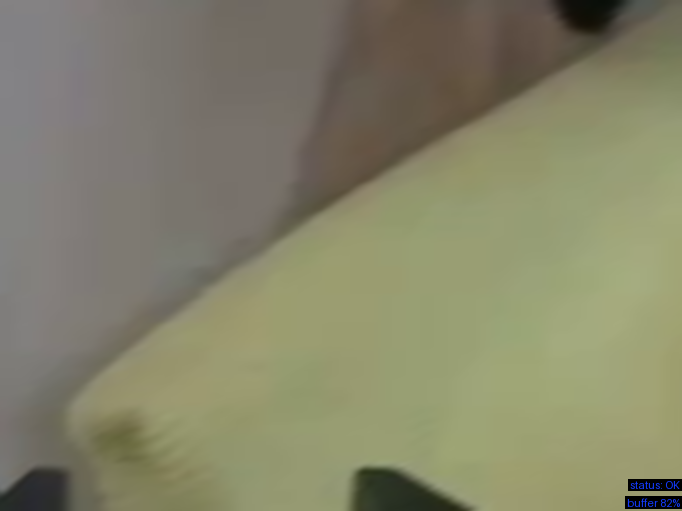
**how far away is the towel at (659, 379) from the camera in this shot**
18.0 centimetres

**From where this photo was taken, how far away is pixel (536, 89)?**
19.2 centimetres

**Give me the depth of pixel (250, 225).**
16.8 centimetres

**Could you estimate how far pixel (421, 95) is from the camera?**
18.8 centimetres

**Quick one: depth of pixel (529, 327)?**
17.3 centimetres

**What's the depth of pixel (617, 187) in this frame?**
18.5 centimetres

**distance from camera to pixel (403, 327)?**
16.5 centimetres

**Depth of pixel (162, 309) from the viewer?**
15.9 centimetres

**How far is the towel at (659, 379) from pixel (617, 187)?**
3.0 centimetres

